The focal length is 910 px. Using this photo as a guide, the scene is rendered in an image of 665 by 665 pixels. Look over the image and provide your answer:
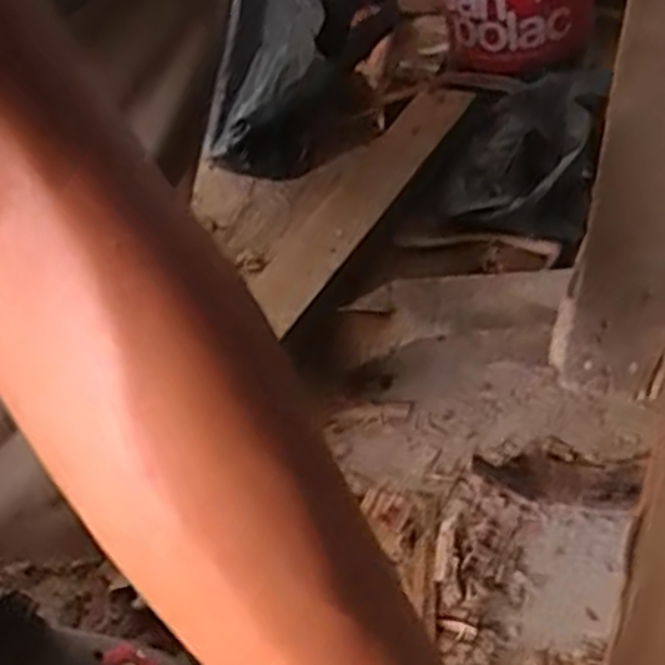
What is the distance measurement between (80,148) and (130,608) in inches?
16.60

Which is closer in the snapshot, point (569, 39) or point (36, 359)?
point (36, 359)

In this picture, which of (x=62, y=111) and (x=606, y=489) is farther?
(x=606, y=489)

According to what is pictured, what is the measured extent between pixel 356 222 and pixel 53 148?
1.876ft

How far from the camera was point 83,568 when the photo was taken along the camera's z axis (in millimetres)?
594

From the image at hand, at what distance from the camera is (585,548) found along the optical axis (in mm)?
577

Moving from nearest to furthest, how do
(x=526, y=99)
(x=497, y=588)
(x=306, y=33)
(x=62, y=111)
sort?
(x=62, y=111) < (x=497, y=588) < (x=306, y=33) < (x=526, y=99)

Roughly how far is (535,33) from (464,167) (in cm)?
17.5

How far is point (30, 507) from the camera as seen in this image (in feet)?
1.489

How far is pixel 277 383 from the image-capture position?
0.238 metres

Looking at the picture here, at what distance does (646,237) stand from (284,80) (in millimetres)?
461

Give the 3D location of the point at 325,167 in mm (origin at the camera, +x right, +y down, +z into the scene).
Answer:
(-6, -152, 856)

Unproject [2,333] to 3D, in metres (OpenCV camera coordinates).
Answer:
(-0.083, 0.000, 0.230)

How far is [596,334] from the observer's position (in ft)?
1.452

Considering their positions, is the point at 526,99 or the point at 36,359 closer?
the point at 36,359

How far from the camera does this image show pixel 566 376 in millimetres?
459

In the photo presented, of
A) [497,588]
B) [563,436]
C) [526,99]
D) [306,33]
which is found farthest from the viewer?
[526,99]

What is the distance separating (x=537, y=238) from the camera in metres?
0.744

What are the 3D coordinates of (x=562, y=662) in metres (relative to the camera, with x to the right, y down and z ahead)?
(0.136, 0.195, 0.519)

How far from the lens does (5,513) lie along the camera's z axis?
45.1cm

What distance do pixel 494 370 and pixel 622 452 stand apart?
0.366 ft

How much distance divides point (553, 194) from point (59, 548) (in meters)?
0.484

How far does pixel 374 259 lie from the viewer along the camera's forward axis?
83.8cm
